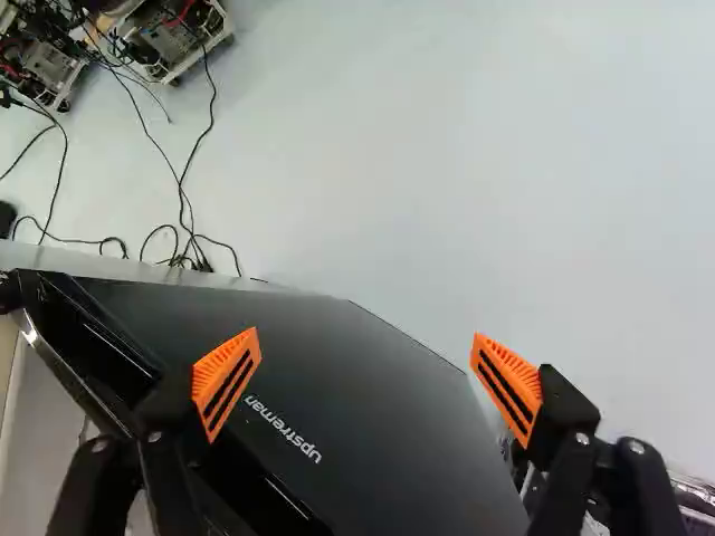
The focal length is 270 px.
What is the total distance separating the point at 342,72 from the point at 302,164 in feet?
1.341

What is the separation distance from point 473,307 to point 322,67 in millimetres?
1126

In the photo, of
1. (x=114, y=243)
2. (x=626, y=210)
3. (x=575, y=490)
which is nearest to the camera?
(x=575, y=490)

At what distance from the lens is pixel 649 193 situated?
76.5 cm

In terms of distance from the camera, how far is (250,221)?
3.615 ft

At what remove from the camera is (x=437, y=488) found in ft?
0.702

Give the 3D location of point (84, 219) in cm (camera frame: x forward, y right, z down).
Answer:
(136.6, -149.5, -31.5)

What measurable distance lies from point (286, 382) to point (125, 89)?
2031mm

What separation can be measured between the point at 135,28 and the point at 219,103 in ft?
1.287

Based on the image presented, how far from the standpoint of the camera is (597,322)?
2.507 ft

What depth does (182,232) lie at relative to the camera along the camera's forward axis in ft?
3.903

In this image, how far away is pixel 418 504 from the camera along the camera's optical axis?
0.615ft

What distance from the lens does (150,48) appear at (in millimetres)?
1132

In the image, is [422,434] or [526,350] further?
[526,350]

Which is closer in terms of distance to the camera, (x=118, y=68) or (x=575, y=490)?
(x=575, y=490)

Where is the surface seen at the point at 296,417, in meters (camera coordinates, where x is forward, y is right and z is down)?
(0.206, -0.056, 0.107)

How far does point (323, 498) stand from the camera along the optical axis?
15.4 cm

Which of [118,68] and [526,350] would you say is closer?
[526,350]

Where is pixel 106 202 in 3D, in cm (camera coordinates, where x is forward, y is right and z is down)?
(133.3, -133.6, -39.1)

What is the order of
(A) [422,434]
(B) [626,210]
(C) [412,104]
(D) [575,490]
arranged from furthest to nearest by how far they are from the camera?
(C) [412,104]
(B) [626,210]
(A) [422,434]
(D) [575,490]

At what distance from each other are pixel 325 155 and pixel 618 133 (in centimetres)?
96.8

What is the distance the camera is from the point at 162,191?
49.06 inches

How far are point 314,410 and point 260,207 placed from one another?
3.419ft
